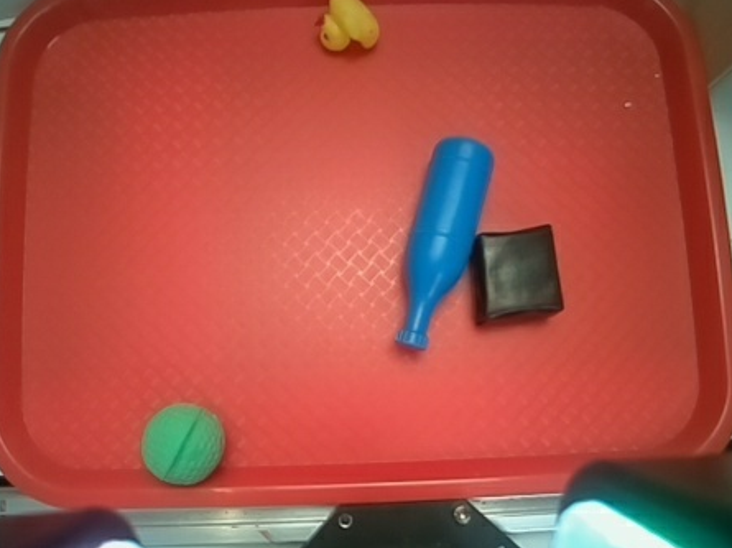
The side of the image the yellow duck at x=347, y=22 must move toward to reach the red tray at x=193, y=195 is the left.
To get the black block at x=518, y=275 to the position of the blue bowling-pin toy at x=441, y=234, move it in camera terms 1.6 inches left, 0.8 inches up and 0.2 inches back.
To place the black block at x=518, y=275 at the green ball at x=183, y=443, the robot would have to move it horizontally to the left in the image.
Vertical direction of the green ball at x=183, y=443 from the red tray at x=193, y=195 in the frame: down
Toward the yellow duck at x=347, y=22, the green ball at x=183, y=443 must move in the image in this vertical direction: up.
